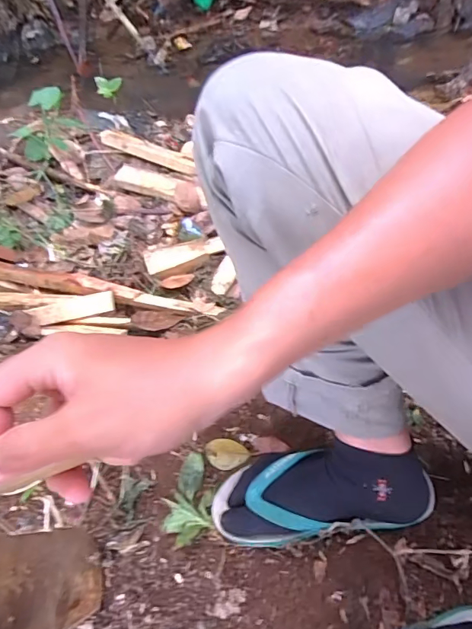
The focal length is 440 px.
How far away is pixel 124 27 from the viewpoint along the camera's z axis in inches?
73.92

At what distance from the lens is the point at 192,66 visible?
69.69 inches

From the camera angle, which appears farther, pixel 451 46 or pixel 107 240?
pixel 451 46

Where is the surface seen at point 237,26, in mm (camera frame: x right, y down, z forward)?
(5, -1255, 1909)

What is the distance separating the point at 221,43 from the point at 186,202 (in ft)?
3.711

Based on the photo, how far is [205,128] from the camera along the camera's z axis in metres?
0.344

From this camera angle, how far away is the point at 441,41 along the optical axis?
185.8cm

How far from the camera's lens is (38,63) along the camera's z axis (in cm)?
180.2

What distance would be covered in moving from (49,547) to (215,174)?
371 mm

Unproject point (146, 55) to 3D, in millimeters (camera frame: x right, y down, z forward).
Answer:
(-368, -1066, 1803)

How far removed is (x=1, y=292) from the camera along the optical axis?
36.35 inches

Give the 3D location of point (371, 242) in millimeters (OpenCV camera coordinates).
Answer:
(73, -39, 236)

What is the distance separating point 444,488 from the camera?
55.7 centimetres

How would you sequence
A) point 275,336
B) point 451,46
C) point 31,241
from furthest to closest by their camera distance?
point 451,46 → point 31,241 → point 275,336

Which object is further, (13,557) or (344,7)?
(344,7)

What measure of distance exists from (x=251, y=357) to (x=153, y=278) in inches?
30.95

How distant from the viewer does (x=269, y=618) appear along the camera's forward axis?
492 millimetres

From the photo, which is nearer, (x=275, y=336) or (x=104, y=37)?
(x=275, y=336)

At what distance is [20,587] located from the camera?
0.326m

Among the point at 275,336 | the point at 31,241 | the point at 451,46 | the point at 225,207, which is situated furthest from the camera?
the point at 451,46

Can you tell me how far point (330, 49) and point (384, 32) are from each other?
273 mm

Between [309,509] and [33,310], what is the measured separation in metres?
0.656

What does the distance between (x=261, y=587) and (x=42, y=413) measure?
389 millimetres
